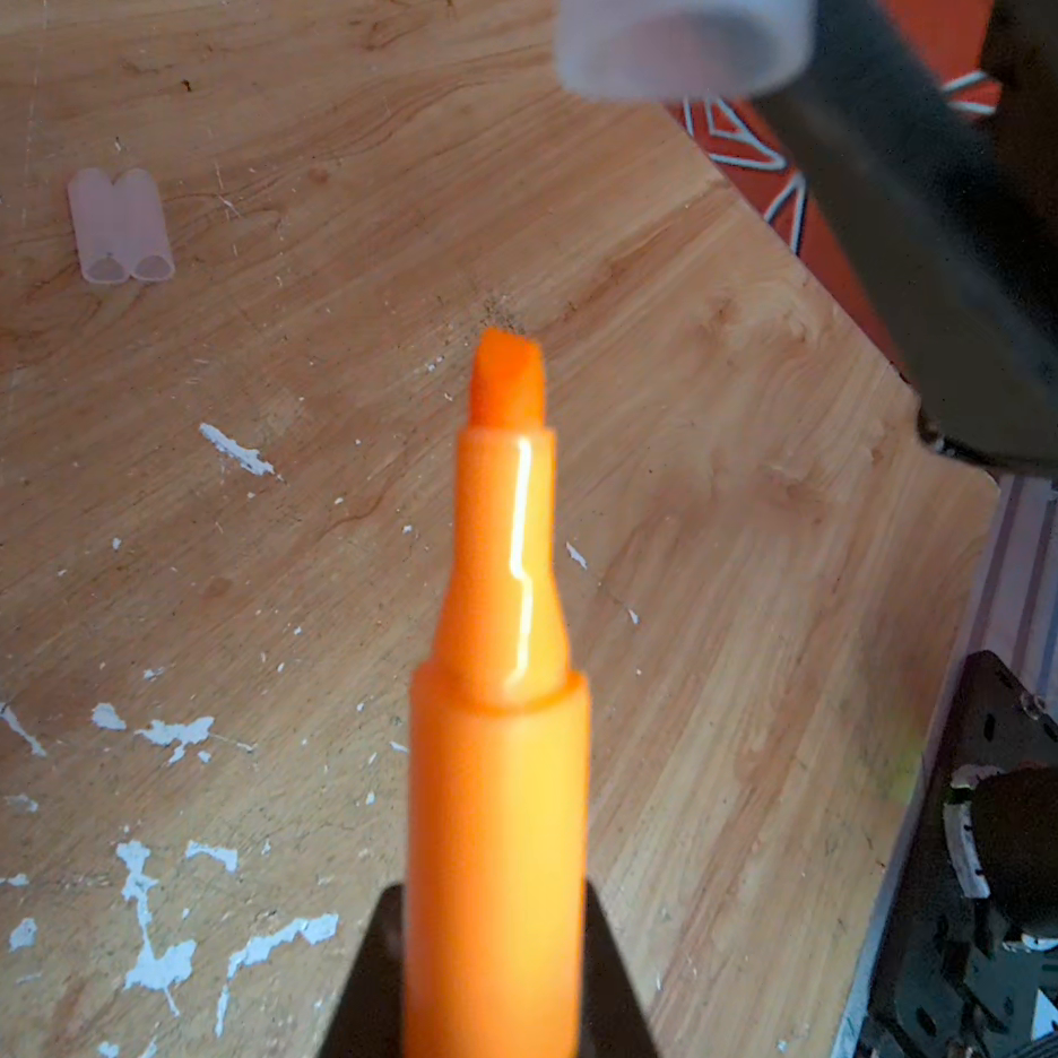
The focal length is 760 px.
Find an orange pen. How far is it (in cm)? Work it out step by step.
Position in the image: (501, 692)
Opposite edges: (410, 760), (588, 765)
Span in the image = √((588 − 410)² + (765 − 760)²) = 178 px
Real span ≈ 1.5 cm
Depth = focal length × real span / span in the image = 760 × 1.5 / 178 = 6.4 cm
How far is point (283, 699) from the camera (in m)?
0.241
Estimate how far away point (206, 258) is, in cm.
29.3
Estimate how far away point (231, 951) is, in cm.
20.8
